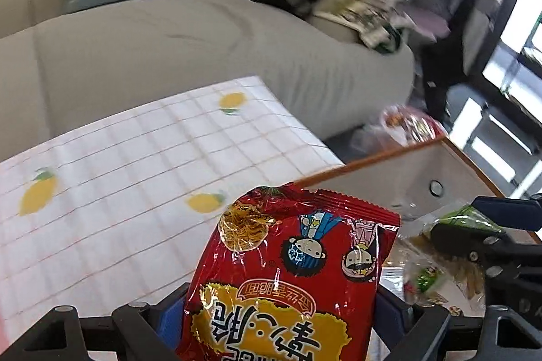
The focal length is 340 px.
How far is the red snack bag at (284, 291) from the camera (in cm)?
13.6
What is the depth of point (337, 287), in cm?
12.9
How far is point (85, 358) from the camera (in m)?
0.061
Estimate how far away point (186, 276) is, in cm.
33.3
